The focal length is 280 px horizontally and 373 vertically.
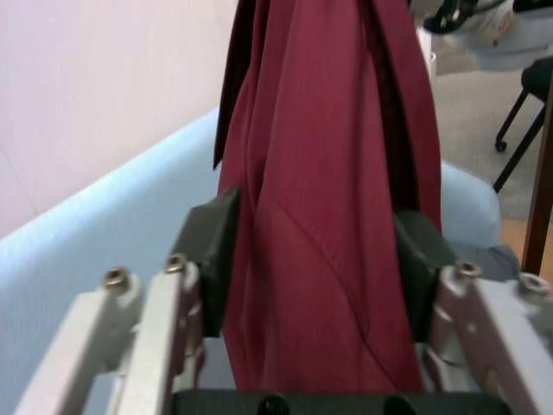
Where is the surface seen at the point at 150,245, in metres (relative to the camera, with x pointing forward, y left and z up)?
(0.599, 0.262, -0.058)

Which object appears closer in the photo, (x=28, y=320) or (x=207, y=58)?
(x=28, y=320)

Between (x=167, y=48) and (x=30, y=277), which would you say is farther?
(x=167, y=48)

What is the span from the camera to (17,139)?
21.68 inches

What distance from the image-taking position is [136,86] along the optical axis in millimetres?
719

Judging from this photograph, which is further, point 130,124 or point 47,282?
point 130,124

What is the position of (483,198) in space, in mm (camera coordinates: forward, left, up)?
(627, -471, 17)

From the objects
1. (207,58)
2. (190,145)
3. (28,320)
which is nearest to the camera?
(28,320)

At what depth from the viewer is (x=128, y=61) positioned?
69.9 centimetres

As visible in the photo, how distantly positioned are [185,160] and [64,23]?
33.0 centimetres

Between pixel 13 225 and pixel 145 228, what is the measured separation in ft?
0.81

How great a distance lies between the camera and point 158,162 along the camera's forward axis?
61.2 cm

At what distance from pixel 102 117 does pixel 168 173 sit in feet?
0.66

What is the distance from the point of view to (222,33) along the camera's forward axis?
3.003 ft

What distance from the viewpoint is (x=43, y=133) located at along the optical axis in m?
0.58

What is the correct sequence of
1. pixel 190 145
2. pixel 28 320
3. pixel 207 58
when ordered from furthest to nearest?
1. pixel 207 58
2. pixel 190 145
3. pixel 28 320

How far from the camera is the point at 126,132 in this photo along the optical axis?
2.318 feet

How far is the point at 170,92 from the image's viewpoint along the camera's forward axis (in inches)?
31.12

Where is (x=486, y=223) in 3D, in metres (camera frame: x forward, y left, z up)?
(0.630, -0.482, -0.025)

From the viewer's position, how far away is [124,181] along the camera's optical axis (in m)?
0.59

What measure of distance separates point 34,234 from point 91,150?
0.20 metres

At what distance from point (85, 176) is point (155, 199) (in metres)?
0.18

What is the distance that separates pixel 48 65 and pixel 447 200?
35.75 inches
